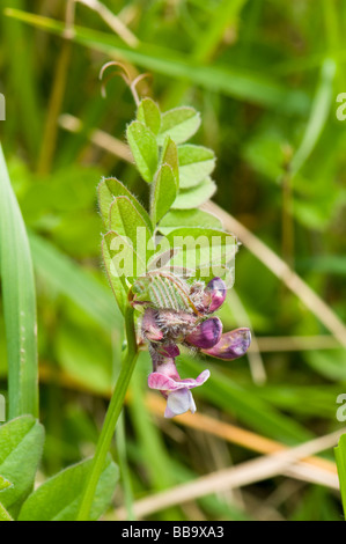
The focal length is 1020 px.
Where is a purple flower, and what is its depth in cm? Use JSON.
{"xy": [190, 336], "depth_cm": 19.6}
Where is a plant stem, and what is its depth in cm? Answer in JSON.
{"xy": [111, 417], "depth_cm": 20.1}
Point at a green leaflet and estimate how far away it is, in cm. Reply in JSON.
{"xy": [204, 252], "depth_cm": 21.2}
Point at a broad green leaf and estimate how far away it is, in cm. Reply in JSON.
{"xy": [70, 494], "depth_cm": 22.2}
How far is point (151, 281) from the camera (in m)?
0.19
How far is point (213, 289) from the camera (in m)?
0.20
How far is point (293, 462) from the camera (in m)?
0.32
